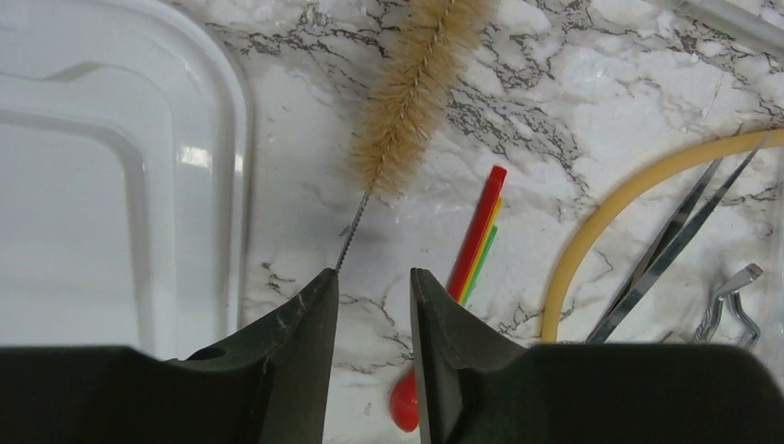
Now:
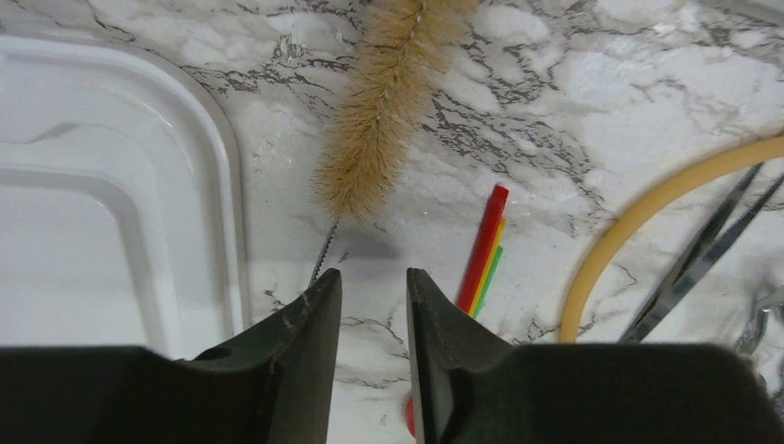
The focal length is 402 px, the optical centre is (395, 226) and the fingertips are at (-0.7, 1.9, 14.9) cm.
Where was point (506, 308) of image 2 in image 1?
[495, 291]
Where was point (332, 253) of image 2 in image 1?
[335, 226]
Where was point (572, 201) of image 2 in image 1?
[561, 186]
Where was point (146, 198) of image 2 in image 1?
[158, 153]
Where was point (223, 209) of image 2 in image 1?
[234, 169]
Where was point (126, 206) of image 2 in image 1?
[137, 162]
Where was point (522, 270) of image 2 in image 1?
[513, 252]
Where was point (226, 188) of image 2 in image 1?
[240, 148]
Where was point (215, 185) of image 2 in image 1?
[231, 144]
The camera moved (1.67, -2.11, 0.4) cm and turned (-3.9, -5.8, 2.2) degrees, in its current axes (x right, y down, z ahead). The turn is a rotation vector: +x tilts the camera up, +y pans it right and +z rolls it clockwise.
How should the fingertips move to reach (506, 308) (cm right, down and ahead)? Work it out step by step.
Match in image 1: (495, 291)
Lens distortion: small
Corrected for the turn = (495, 291) rotated by (3.9, 5.8, -2.2) degrees = (540, 260)
Parallax in y = 260 - 308 = -48 px
Pixels from centre = 260 - 226 = 34 px
Depth = (focal length * move down - pixels from centre * move ahead) / parallax = (402 * (-2.11) - 34 * 0.4) / (-48) = (-848.22 - 13.6) / (-48) = -861.82 / (-48) = 18.0 cm
Right of the camera = (x - centre x) * depth / focal length = (506 - 395) * 18.0 / 402 = 5.0 cm
Down from the camera = (y - centre y) * depth / focal length = (308 - 226) * 18.0 / 402 = 3.7 cm
Offset = (right, down, depth) - fingertips = (5.0, 3.7, 18.0) - (-0.7, 1.9, 14.9) = (5.7, 1.8, 3.1) cm
Would closing now pinch that exact spot? no
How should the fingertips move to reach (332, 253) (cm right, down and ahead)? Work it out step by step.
Match in image 1: (335, 226)
Lens distortion: small
Corrected for the turn = (335, 226) rotated by (3.9, 5.8, -2.2) degrees = (376, 200)
Parallax in y = 200 - 253 = -53 px
Pixels from centre = 200 - 226 = -26 px
Depth = (focal length * move down - pixels from centre * move ahead) / parallax = (402 * (-2.11) - (-26) * 0.4) / (-53) = (-848.22 - (-10.4)) / (-53) = -837.82 / (-53) = 15.8 cm
Right of the camera = (x - centre x) * depth / focal length = (332 - 395) * 15.8 / 402 = -2.5 cm
Down from the camera = (y - centre y) * depth / focal length = (253 - 226) * 15.8 / 402 = 1.1 cm
Offset = (right, down, depth) - fingertips = (-2.5, 1.1, 15.8) - (-0.7, 1.9, 14.9) = (-1.8, -0.8, 0.9) cm
Would closing now pinch that exact spot? maybe
